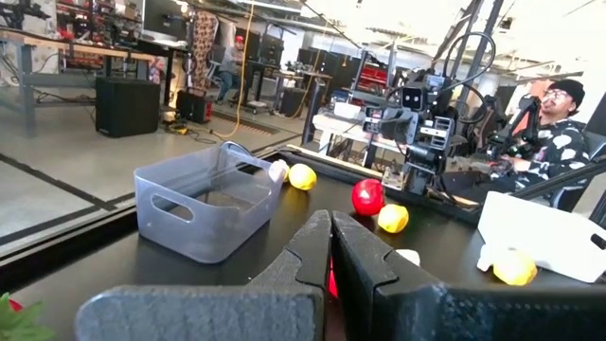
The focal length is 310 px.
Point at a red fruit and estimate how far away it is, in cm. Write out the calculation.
Location: (366, 193)
Opposite edges: (367, 179), (367, 215)
Size in pixels = 215 - 179 = 36 px
Real size: about 6.7 cm
Distance = focal length * real size / size in pixels = 310 * 6.7 / 36 = 57.7 cm
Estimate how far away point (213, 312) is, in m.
0.034
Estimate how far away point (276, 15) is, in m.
4.493
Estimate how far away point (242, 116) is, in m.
4.663
